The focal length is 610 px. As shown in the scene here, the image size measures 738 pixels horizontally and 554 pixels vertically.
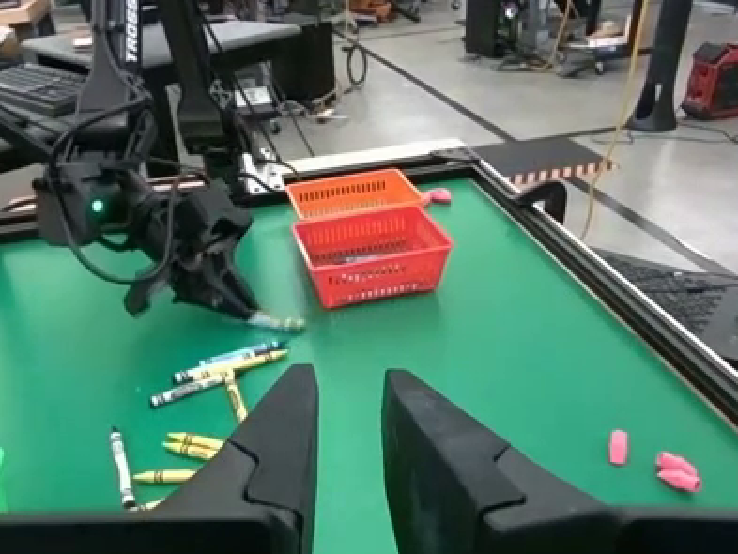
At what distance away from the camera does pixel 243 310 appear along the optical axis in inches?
24.64

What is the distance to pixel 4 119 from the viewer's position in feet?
2.36

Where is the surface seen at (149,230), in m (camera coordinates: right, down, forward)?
(-0.222, -0.048, 0.592)

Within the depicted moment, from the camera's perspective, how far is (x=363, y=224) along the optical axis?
0.72m

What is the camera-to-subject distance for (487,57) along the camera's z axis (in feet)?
15.57

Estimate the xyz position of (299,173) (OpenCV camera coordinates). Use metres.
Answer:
(-0.110, -0.161, 0.942)

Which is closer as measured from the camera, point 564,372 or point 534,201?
point 564,372

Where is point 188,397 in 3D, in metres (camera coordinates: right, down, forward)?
(-0.160, 0.106, 0.525)

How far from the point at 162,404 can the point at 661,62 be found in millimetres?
3548

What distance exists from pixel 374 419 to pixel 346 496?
81 mm

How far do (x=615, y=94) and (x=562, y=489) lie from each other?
13.621ft

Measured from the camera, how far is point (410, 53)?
5.00 meters

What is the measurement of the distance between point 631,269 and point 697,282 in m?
0.11

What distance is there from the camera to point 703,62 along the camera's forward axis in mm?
3576

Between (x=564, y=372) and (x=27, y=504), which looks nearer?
(x=27, y=504)

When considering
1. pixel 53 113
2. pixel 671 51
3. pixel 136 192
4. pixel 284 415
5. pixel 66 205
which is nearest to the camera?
pixel 284 415

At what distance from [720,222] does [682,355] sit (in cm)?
239.1

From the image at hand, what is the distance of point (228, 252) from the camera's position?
0.63m

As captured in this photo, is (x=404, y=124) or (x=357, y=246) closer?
(x=357, y=246)

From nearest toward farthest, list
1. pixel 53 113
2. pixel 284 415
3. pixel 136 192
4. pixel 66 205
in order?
pixel 284 415 → pixel 66 205 → pixel 136 192 → pixel 53 113

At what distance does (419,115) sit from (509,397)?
3252mm

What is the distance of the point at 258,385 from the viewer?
0.54m

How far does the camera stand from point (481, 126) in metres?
3.39
